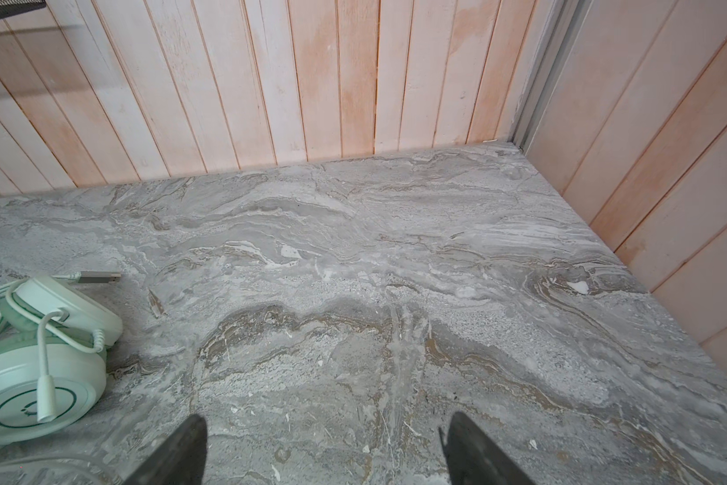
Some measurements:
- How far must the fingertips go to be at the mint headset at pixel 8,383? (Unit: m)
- 0.283 m
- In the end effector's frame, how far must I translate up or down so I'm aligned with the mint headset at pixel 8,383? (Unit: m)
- down 0.098 m
